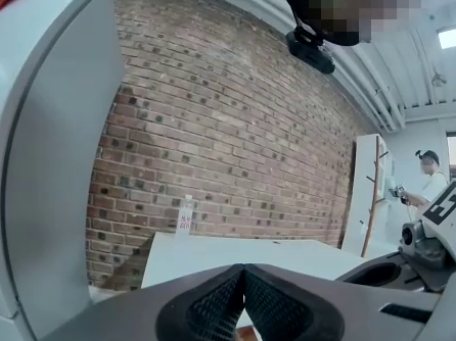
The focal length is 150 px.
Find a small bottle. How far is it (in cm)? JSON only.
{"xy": [185, 213], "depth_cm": 68.6}
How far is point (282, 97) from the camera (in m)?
1.03
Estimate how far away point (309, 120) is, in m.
1.16
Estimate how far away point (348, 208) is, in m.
1.55
